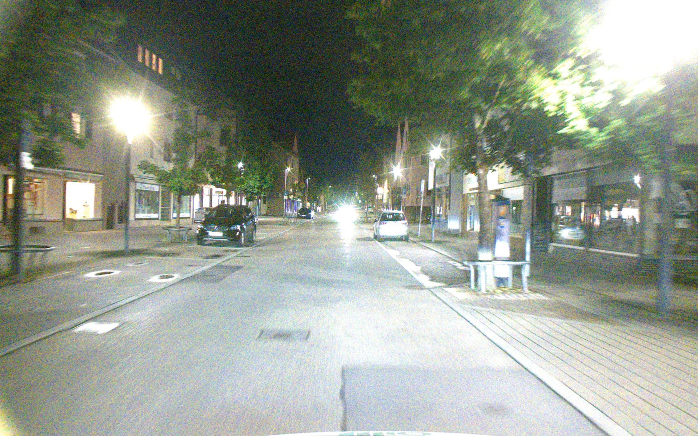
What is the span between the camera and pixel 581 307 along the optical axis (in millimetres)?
9497

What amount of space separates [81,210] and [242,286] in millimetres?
22201

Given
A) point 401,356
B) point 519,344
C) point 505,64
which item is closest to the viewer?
point 401,356

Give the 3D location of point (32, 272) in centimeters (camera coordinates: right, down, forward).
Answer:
(-709, 122, 1291)

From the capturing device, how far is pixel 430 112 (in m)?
15.1

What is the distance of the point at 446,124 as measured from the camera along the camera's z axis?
47.9ft

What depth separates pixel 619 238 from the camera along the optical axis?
59.6ft

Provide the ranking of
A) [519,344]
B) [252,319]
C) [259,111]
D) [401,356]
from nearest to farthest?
[401,356]
[519,344]
[252,319]
[259,111]

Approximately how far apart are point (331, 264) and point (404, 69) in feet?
23.6

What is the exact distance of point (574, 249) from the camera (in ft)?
60.7

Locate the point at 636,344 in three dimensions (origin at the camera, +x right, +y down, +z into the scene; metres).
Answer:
(3.27, 1.44, 6.82)

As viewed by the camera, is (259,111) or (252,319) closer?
(252,319)

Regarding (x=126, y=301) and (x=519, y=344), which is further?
(x=126, y=301)

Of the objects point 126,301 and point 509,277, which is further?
point 509,277

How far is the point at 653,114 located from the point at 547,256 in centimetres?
1006

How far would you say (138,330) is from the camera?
7.73m

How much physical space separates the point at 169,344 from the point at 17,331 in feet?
6.66

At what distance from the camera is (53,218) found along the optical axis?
91.4ft

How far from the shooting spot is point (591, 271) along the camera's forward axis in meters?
15.1

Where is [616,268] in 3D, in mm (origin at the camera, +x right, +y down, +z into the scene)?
(7017, 1375, 15728)

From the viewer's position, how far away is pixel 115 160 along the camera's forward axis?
3616cm

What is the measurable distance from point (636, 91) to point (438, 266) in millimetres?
8113

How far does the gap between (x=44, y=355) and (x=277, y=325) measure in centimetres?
291
